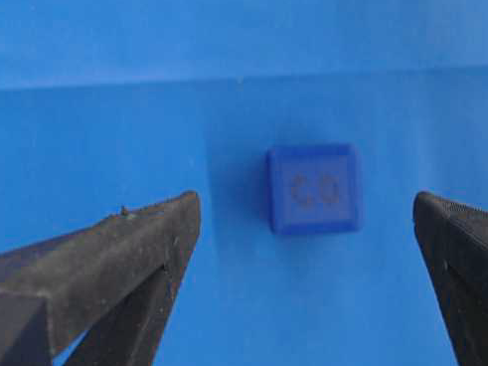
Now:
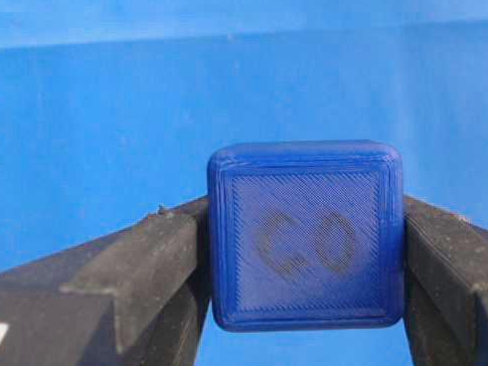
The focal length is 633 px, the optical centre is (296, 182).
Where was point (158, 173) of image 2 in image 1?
hidden
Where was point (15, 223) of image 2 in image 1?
hidden
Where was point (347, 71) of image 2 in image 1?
[366, 117]
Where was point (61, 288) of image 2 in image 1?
on the gripper
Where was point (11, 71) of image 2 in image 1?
[5, 119]
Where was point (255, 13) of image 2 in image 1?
[268, 56]
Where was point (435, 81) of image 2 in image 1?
[461, 127]
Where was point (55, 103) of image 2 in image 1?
[52, 154]
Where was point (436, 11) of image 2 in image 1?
[461, 53]
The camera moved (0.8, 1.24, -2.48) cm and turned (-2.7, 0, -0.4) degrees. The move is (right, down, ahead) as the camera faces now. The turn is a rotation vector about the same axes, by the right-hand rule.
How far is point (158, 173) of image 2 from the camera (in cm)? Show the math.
Match in image 1: hidden, so can't triangulate
Depth by eye ≈ 33.3 cm
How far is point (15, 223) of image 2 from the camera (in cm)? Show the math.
Match in image 1: hidden, so can't triangulate
Depth by eye ≈ 33.2 cm
